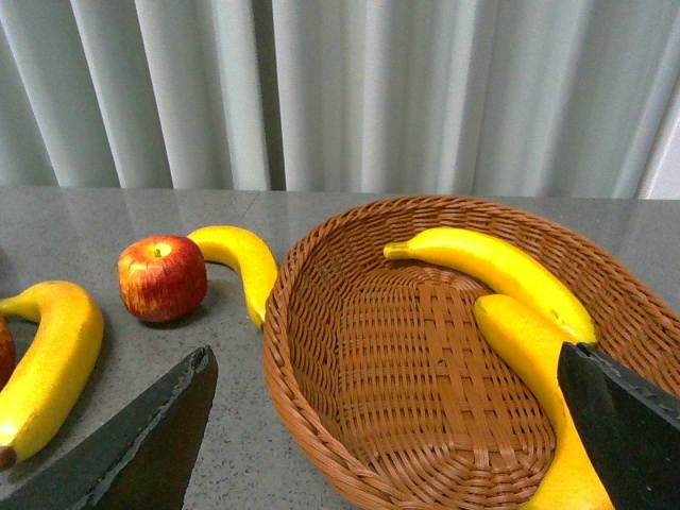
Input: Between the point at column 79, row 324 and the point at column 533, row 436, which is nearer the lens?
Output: The point at column 533, row 436.
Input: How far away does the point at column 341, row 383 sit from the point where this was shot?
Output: About 28.4cm.
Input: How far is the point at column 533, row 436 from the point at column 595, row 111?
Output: About 51.3cm.
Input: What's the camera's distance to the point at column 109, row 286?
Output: About 41.0cm.
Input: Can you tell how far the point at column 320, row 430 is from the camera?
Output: About 18.9cm.
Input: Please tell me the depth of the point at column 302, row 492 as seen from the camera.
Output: About 23.4cm.
